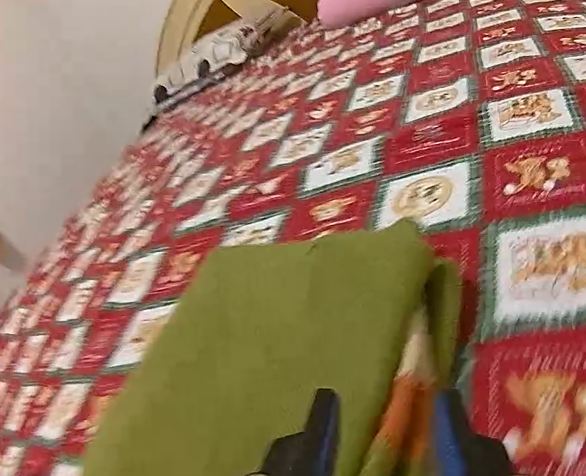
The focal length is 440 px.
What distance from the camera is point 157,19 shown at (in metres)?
1.768

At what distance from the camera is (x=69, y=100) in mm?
2081

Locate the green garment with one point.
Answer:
[266, 355]

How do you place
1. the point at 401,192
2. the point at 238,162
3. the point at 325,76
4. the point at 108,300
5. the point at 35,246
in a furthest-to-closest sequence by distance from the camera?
1. the point at 35,246
2. the point at 325,76
3. the point at 238,162
4. the point at 108,300
5. the point at 401,192

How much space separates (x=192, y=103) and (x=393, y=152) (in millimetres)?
1203

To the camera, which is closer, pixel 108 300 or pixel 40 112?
pixel 108 300

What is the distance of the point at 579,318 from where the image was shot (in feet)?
0.590

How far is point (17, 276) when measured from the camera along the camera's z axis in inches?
69.32

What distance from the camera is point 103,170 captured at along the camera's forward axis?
7.369 feet

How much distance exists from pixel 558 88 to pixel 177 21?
180.1 cm

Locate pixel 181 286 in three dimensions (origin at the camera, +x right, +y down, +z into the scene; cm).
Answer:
(-11.8, 4.8, 44.5)

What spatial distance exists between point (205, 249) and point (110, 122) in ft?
6.912

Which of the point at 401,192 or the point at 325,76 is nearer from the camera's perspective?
the point at 401,192

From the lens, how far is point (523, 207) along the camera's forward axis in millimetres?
258

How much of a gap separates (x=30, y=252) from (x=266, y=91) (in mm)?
1561

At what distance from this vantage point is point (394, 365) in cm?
19.1

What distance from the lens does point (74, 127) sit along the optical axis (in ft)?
6.918

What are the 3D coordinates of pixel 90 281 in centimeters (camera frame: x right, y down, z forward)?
(-32.5, 5.9, 64.1)
